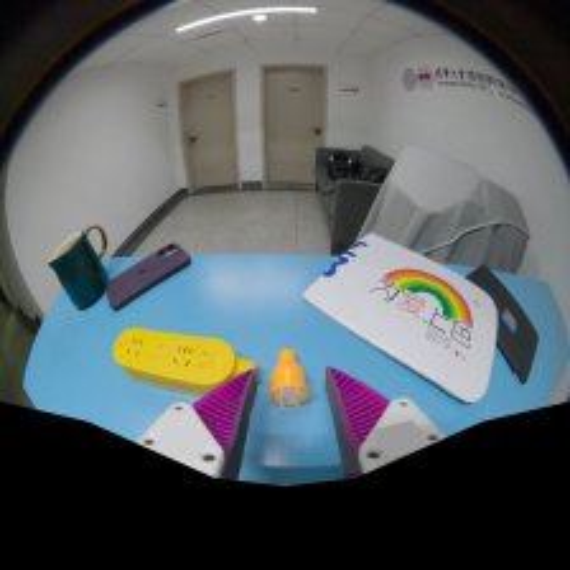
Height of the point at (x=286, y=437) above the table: 0 centimeters.
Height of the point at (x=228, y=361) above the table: 3 centimeters.
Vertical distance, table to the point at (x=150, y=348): 3 centimeters.
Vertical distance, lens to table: 22 centimeters.
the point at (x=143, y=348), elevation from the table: 3 centimeters.
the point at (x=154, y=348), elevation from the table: 3 centimeters.
